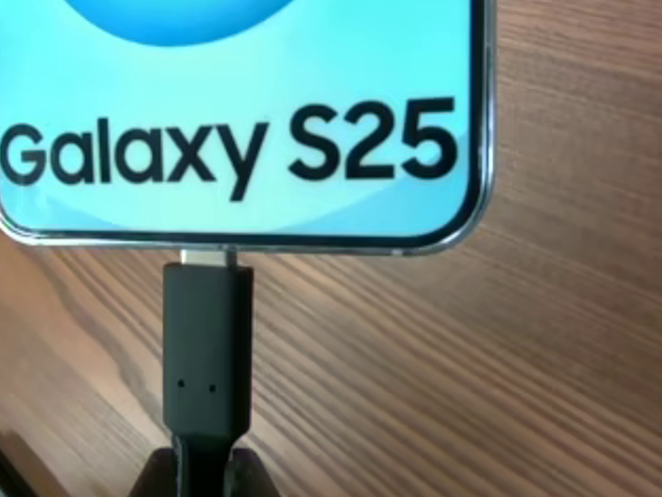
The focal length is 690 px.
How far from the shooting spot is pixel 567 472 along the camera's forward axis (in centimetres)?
28.5

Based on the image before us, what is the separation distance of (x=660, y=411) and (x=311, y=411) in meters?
0.145

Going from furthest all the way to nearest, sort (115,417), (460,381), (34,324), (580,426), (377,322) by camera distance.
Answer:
(34,324), (115,417), (377,322), (460,381), (580,426)

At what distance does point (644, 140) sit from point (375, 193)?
9.91 inches

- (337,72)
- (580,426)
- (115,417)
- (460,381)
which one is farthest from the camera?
(115,417)

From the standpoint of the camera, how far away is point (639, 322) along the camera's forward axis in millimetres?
285

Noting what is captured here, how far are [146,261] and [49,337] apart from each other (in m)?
0.096

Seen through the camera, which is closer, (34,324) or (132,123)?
(132,123)

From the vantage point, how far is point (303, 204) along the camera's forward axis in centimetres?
8.0

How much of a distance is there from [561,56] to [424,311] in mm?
127

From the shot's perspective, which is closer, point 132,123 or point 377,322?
point 132,123

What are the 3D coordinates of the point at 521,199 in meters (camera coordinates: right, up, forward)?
(0.080, 0.021, 0.314)

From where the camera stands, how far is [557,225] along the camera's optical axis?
306mm

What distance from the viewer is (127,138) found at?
0.275ft

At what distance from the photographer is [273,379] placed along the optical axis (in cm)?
35.2

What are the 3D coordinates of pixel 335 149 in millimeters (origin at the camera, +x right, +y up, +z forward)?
(0, 11, 78)

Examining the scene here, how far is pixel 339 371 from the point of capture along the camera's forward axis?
336mm

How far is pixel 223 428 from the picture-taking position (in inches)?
3.64

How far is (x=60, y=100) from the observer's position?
0.085 meters

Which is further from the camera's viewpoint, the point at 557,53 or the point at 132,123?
the point at 557,53

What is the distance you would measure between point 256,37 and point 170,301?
0.038 m

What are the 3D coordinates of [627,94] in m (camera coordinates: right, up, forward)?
(0.119, 0.064, 0.304)
